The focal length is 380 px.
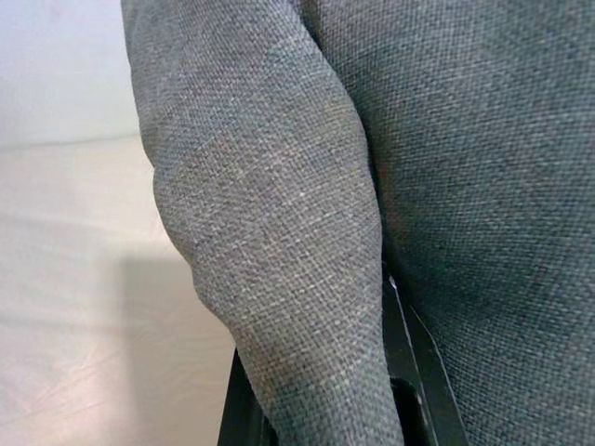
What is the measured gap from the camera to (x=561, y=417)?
6.2 cm

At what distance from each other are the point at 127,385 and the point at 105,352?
0.156 ft

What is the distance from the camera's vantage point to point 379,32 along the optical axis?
6.7cm

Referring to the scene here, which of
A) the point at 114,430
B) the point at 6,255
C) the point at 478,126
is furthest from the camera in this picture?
the point at 6,255

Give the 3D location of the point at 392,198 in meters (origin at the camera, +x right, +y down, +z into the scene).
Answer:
(0.018, -0.004, 0.073)

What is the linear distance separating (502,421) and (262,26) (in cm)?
8.2

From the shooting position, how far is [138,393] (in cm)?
35.6

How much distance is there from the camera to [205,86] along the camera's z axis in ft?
0.224

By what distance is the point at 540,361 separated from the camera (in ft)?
0.207

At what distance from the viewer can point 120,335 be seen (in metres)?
0.402

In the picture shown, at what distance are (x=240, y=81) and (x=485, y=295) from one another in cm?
5.8

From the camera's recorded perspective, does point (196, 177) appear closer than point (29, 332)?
Yes

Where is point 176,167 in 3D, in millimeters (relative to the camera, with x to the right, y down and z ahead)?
(-22, -10, 67)

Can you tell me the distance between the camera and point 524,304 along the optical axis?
6.3 cm

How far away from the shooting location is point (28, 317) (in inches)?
16.40

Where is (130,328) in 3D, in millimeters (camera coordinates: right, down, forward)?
(-185, 117, 410)

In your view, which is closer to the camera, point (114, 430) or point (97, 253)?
point (114, 430)

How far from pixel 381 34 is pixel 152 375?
0.390 meters

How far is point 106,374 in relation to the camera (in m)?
0.368

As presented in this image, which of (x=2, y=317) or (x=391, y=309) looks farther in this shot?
(x=2, y=317)

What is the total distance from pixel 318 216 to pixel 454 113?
0.092 feet

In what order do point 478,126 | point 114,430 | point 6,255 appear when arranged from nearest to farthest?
point 478,126 → point 114,430 → point 6,255

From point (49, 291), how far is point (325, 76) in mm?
498
